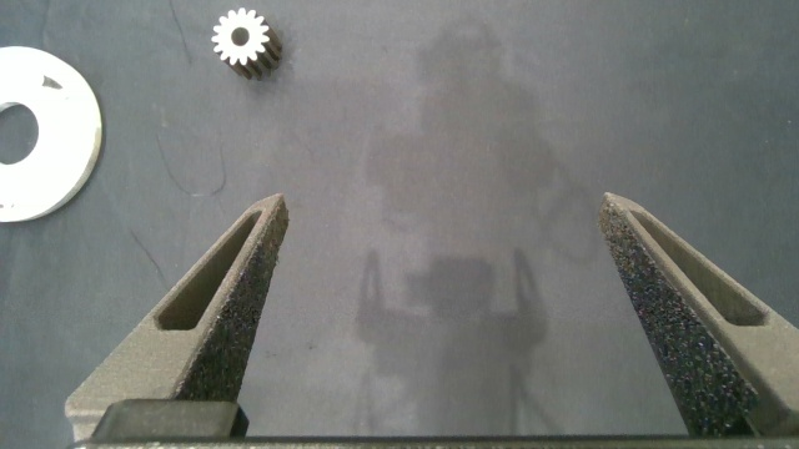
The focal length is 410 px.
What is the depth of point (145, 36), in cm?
31.8
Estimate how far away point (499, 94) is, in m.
0.292
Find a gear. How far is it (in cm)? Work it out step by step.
Position in the image: (247, 49)
Edges: (225, 62), (268, 25)
Span in the image = √((268 − 225)² + (62 − 25)²) = 57 px
True span ≈ 4.0 cm
Distance = focal length × true span / span in the image = 410 × 4.0 / 57 = 28.8 cm
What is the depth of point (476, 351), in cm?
28.1
